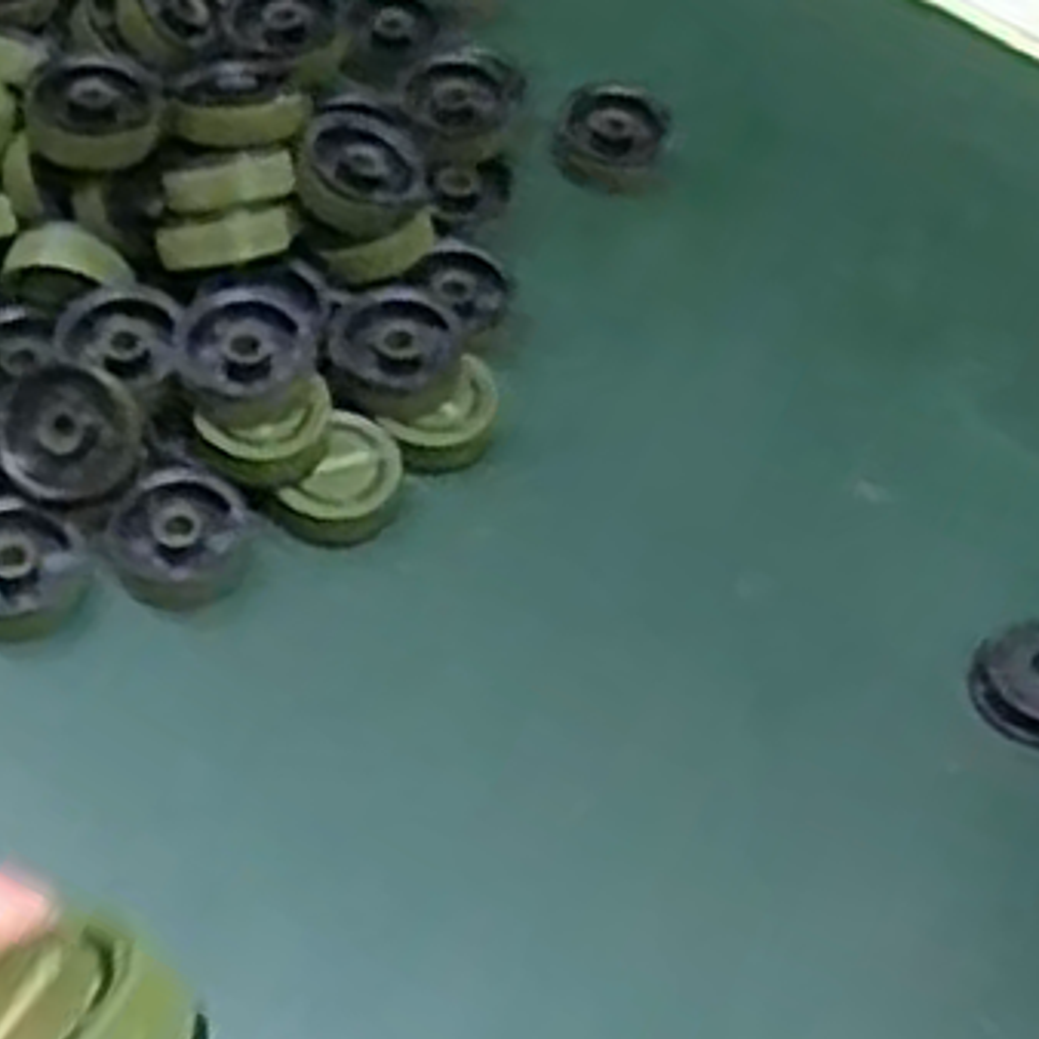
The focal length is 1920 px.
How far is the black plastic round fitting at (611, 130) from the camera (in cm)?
43.0
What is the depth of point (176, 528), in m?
0.357
